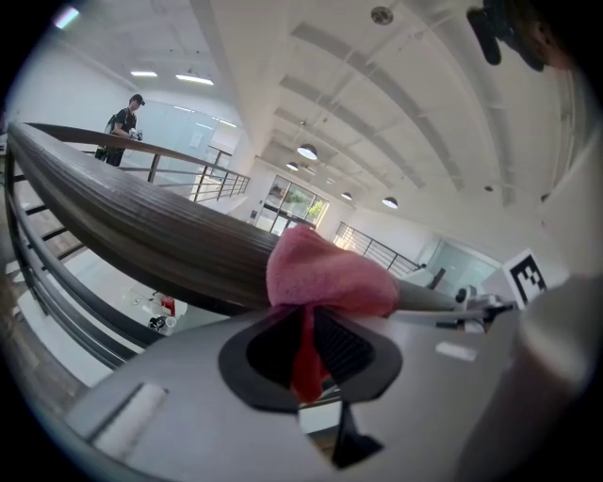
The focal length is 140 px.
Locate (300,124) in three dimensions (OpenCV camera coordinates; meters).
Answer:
(-0.106, -3.533, 3.942)

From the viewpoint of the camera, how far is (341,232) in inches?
282.11

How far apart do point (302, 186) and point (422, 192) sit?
5270 mm

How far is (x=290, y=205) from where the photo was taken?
7.270 metres

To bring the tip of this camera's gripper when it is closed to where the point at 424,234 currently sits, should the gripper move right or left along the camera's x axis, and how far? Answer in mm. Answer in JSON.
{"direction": "right", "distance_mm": 4334}

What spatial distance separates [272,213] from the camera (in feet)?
23.872

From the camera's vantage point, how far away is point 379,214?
5.938m

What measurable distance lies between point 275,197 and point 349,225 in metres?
4.002

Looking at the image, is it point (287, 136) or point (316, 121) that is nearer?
point (316, 121)

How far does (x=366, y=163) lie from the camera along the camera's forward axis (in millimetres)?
4766

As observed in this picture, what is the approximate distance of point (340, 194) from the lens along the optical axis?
6.973 metres

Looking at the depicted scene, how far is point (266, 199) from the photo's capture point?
6.884 m

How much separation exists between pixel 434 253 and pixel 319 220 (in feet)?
17.440

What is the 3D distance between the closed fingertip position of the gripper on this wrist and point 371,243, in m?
6.440

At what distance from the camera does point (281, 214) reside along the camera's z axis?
24.124 feet

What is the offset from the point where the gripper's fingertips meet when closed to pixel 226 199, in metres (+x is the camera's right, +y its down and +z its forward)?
(-2.331, -1.121, 3.855)

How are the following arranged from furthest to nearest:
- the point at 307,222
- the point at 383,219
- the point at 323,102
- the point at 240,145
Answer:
the point at 307,222, the point at 383,219, the point at 240,145, the point at 323,102

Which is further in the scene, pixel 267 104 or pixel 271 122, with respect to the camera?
pixel 271 122

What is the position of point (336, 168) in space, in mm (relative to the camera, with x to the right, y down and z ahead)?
(1529, -3038, 6112)

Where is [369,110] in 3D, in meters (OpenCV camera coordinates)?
(1.507, -2.816, 2.465)

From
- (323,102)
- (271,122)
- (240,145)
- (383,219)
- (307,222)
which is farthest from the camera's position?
(307,222)

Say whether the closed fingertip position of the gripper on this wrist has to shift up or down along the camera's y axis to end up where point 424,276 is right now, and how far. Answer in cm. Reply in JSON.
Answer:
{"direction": "down", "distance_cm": 108.5}

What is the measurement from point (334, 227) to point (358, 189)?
7.506 ft

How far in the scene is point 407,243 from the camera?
4.661 meters

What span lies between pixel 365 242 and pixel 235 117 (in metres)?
6.814

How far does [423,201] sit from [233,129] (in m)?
7.218

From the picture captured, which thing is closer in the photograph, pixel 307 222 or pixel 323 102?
pixel 323 102
